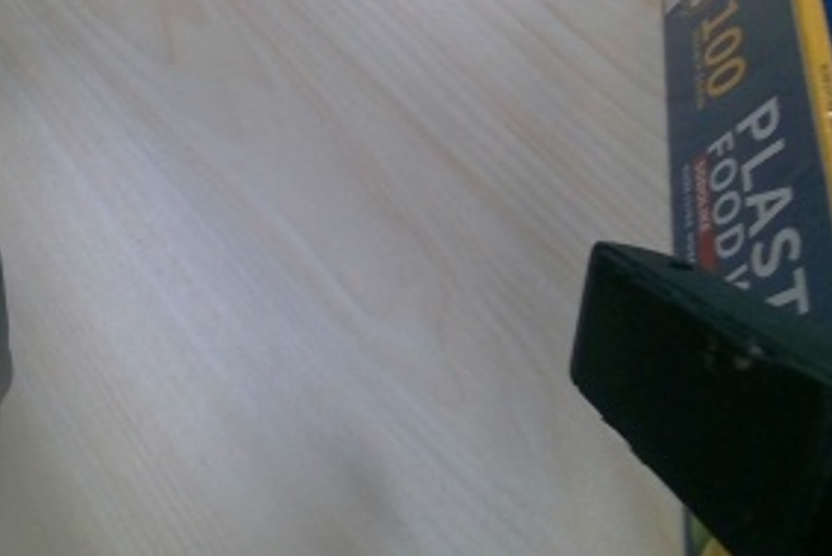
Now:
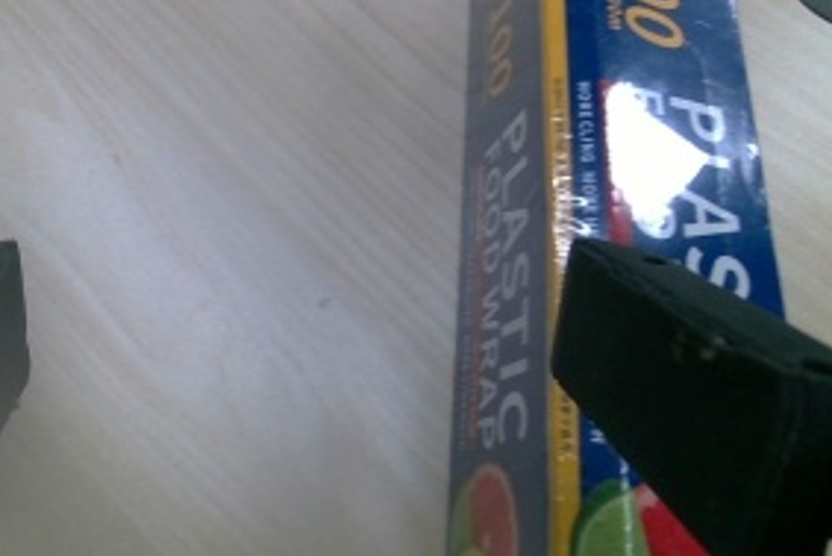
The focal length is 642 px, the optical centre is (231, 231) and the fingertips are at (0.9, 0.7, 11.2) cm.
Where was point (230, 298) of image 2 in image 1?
[446, 266]
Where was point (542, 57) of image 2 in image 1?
[800, 46]
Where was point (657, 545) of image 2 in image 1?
out of view
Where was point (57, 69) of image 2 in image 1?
[266, 44]
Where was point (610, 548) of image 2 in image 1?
out of view
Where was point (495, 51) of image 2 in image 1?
[714, 54]
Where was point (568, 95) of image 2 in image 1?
out of view
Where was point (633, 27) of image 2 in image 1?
out of view
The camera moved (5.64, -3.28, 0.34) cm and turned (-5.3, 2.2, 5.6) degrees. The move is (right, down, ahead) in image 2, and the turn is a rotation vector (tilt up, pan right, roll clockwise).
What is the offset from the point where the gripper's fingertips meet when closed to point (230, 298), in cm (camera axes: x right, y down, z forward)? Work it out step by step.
Match in image 1: (446, 266)
Lens distortion: small
Without the rotation = (446, 266) rotated by (5.3, -2.2, -5.6) degrees = (419, 187)
Shift in x = 419 − 230 = 189 px
Pixels from centre = 419 − 231 = 188 px
Depth = (focal length × move right − pixels from centre × move ahead) ÷ shift = (642 × 5.64 − 188 × 0.34) ÷ 189 = (3620.88 − 63.92) ÷ 189 = 3556.96 ÷ 189 = 18.8 cm
Right of the camera = (x − centre x) × depth ÷ focal length = (230 − 231) × 18.8 ÷ 642 = 0.0 cm
Down from the camera = (y − centre y) × depth ÷ focal length = (298 − 231) × 18.8 ÷ 642 = 2.0 cm
Offset = (right, down, depth) − fingertips = (0.0, 2.0, 18.8) − (0.9, 0.7, 11.2) = (-0.9, 1.3, 7.6) cm
Between the fingers? no
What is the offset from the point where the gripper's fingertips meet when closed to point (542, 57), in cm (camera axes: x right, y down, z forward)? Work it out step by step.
Match in image 1: (800, 46)
Lens distortion: small
Without the rotation = (800, 46) rotated by (5.3, -2.2, -5.6) degrees = (753, -67)
Shift in x = 753 − 542 = 211 px
Pixels from centre = 753 − 231 = 522 px
Depth = (focal length × move right − pixels from centre × move ahead) ÷ shift = (642 × 5.64 − 522 × 0.34) ÷ 211 = (3620.88 − 177.48) ÷ 211 = 3443.4 ÷ 211 = 16.3 cm
Right of the camera = (x − centre x) × depth ÷ focal length = (542 − 231) × 16.3 ÷ 642 = 7.9 cm
Down from the camera = (y − centre y) × depth ÷ focal length = (57 − 231) × 16.3 ÷ 642 = -4.4 cm
Offset = (right, down, depth) − fingertips = (7.9, -4.4, 16.3) − (0.9, 0.7, 11.2) = (7.0, -5.1, 5.1) cm
Between the fingers? no
